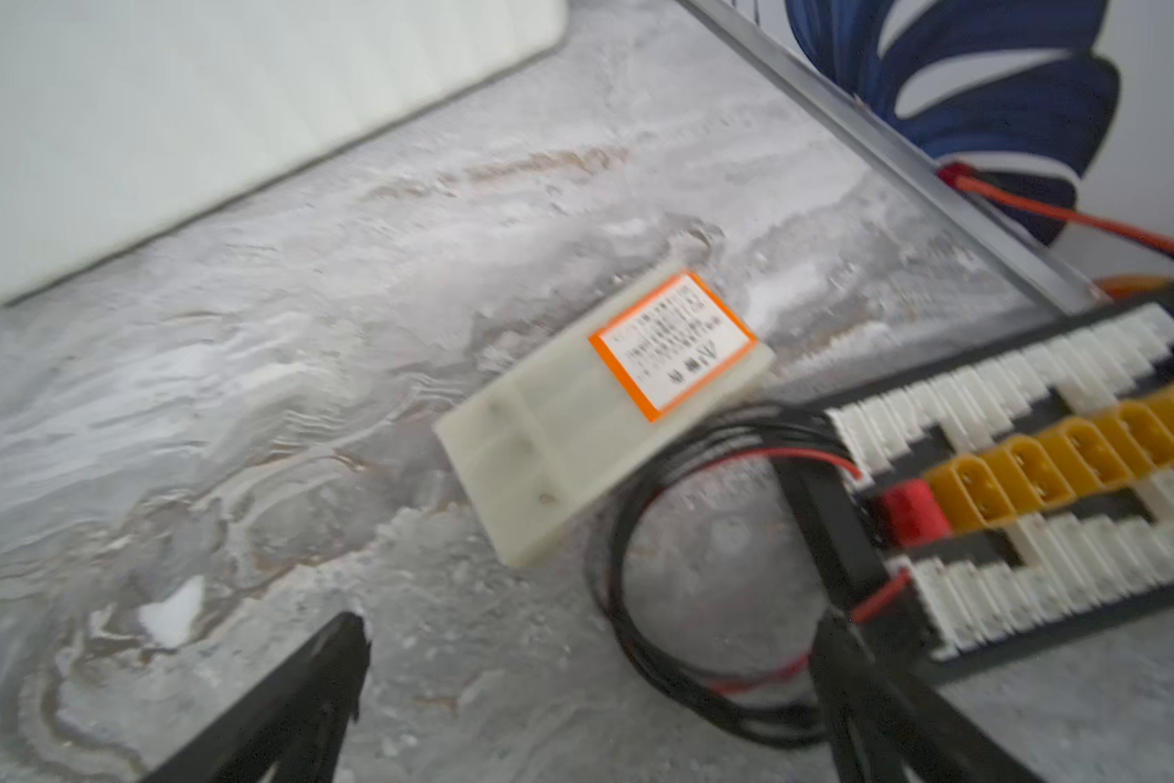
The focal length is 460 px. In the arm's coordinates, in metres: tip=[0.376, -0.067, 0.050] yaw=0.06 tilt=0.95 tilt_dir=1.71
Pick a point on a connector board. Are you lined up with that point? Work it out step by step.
Connector board: pixel (1064, 474)
Going straight down, the gripper lands at: (611, 639)
Error right in the picture ~ 0.118 m
Error up in the picture ~ 0.037 m
Picture right, in the arm's axes = (cos(yaw), sin(yaw)) = (cos(0.06), sin(0.06)) = (0.998, 0.060)
Picture up, in the arm's axes = (-sin(yaw), cos(yaw)) = (-0.060, 0.998)
Move = error right * picture right + error up * picture up = 0.118 * (0.998, 0.060) + 0.037 * (-0.060, 0.998) = (0.116, 0.044) m
New position = tip + move = (0.376, -0.067) + (0.116, 0.044) = (0.492, -0.023) m
Length of the move = sqrt(0.116**2 + 0.044**2) = 0.124 m
Lined up (within 0.02 m)? 0.124 >= 0.02, so no
